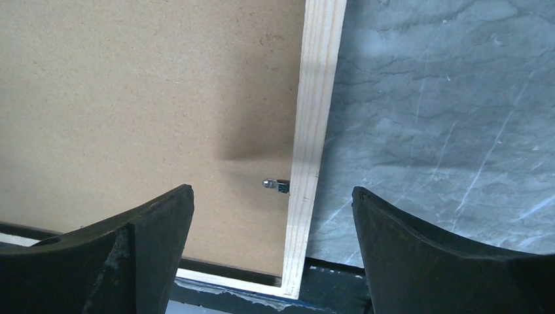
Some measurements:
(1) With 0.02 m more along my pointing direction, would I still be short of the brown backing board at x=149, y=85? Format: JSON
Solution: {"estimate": true}
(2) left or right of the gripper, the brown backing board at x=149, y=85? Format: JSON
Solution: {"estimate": "left"}
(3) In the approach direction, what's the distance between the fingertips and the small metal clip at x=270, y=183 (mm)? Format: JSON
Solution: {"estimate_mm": 25}
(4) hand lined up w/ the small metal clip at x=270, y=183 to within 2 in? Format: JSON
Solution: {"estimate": true}
